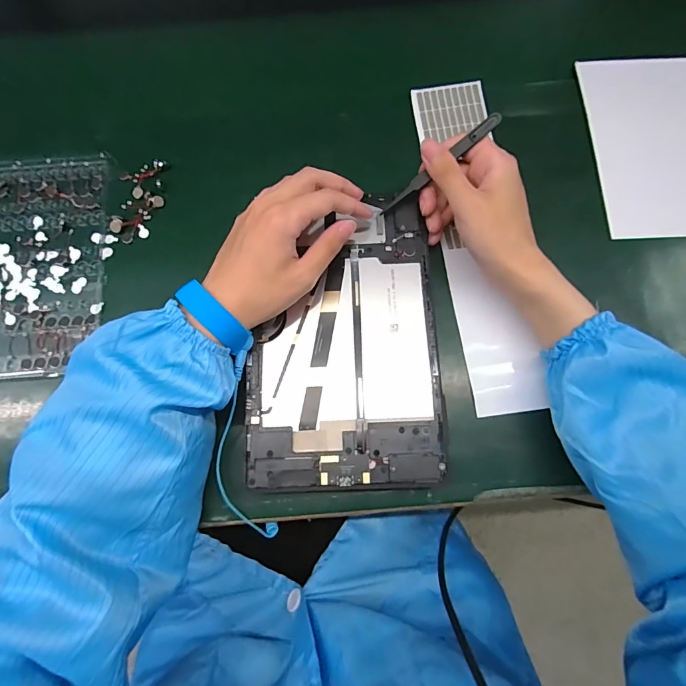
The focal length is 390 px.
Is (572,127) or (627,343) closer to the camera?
(627,343)

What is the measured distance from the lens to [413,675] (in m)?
0.255

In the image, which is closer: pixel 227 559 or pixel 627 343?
pixel 627 343

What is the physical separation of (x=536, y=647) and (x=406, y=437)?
1015 mm

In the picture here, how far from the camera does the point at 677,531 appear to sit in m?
0.241

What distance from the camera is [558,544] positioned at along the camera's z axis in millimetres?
953

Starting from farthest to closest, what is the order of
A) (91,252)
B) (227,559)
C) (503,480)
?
(227,559) → (91,252) → (503,480)

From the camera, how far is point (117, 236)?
0.362 metres

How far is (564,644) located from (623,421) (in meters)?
0.960

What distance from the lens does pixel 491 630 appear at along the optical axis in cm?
45.0

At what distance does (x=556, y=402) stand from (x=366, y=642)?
0.232 metres

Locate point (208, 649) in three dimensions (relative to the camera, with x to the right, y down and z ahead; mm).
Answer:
(-122, 277, 353)

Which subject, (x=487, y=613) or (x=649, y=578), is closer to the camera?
(x=649, y=578)

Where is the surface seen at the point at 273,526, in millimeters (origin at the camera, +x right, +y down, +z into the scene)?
(-57, 150, 320)

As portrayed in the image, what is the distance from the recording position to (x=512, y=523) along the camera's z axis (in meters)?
1.040

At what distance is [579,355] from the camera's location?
0.270m

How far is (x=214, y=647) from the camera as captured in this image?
35.7 centimetres

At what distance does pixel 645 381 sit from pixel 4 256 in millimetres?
534

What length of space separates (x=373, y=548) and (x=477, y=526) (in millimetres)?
660

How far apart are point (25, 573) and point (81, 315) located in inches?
7.84

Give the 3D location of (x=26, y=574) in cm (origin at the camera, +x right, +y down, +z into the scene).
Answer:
(-19.6, 14.4, 24.2)

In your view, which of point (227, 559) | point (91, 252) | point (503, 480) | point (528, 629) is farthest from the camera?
point (528, 629)

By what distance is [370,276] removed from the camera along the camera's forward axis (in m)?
0.325
